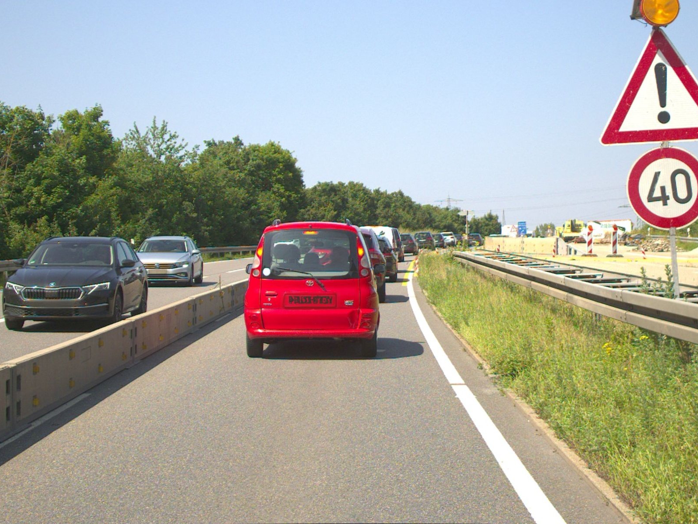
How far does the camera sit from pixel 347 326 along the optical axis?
698 inches

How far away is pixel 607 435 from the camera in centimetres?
982

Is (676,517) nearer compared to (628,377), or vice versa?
(676,517)

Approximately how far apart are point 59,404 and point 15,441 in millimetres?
1451

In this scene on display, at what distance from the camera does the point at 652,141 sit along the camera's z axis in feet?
43.1

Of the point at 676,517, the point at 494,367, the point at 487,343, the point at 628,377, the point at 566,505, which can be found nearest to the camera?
the point at 676,517

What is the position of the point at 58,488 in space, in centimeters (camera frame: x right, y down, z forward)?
(-174, 135, 898)

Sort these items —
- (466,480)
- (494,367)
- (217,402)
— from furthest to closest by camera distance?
1. (494,367)
2. (217,402)
3. (466,480)

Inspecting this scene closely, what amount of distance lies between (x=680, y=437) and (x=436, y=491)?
1504 mm

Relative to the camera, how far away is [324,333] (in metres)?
17.7

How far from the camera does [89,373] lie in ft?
45.3

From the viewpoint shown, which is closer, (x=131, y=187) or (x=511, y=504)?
(x=511, y=504)

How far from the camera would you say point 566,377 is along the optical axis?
1347cm

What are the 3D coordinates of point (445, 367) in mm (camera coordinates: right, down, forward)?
(1111, 1202, 17274)

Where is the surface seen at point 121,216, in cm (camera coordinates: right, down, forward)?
(-1073, -213, 7059)

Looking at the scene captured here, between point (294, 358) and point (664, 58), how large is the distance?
22.4 ft

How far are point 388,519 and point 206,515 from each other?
99cm

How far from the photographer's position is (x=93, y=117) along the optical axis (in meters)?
77.8

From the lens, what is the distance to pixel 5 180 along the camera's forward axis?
58.3 m

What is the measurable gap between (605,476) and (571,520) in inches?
45.0

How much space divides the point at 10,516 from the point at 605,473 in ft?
11.8

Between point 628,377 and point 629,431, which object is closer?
point 629,431

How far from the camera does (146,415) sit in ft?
41.3
